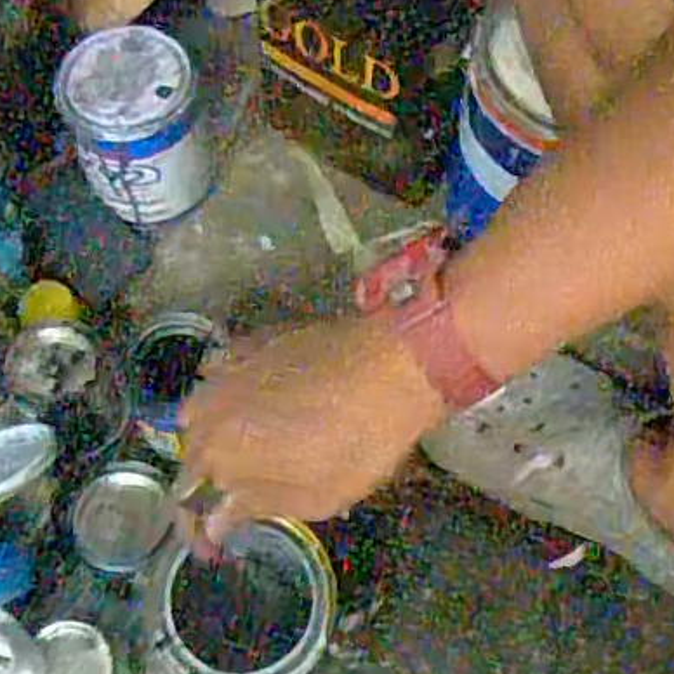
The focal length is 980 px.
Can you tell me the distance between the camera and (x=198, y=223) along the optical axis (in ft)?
2.601

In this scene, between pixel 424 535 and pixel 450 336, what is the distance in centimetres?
14.0

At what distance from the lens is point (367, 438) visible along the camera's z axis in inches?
27.22

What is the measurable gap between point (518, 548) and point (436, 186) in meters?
0.287

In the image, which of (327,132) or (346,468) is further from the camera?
(327,132)

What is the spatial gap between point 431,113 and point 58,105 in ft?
0.920

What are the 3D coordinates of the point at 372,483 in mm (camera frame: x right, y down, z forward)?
(25, 102, 692)

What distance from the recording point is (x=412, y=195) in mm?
788

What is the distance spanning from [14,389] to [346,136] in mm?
319

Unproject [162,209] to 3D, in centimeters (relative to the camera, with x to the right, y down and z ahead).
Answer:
(-14.0, -10.2, 77.1)

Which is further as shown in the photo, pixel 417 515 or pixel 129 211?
pixel 129 211

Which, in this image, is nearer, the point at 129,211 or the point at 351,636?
the point at 351,636

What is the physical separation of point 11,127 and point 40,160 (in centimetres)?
3.4

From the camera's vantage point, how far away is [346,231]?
2.647 feet

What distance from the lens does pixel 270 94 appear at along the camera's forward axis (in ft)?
2.453

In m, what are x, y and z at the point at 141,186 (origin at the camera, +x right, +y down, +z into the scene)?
(-0.152, -0.117, 0.748)

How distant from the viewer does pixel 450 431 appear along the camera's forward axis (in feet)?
2.264

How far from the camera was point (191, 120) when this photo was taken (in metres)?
0.716

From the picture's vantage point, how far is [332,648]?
0.683 m

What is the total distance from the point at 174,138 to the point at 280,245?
0.455 feet

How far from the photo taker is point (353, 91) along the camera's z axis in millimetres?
746
